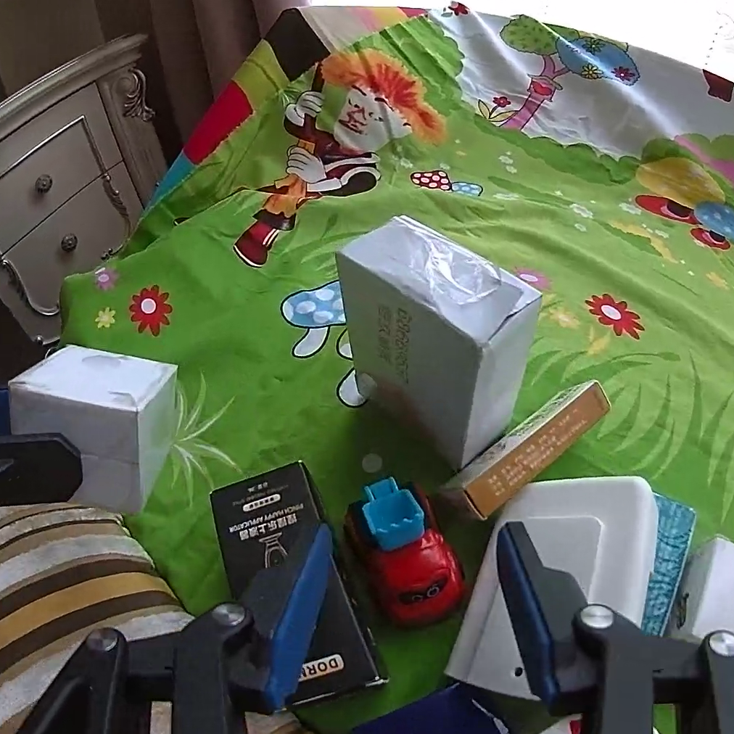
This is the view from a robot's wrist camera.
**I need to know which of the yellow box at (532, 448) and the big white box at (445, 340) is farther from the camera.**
the yellow box

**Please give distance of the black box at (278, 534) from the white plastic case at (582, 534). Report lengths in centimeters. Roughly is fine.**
10 centimetres

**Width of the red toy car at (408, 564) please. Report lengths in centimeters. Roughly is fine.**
3 centimetres

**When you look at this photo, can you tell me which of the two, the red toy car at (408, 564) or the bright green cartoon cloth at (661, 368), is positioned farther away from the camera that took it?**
the bright green cartoon cloth

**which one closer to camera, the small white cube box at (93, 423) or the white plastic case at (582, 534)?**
the small white cube box

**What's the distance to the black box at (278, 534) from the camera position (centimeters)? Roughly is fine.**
14 centimetres

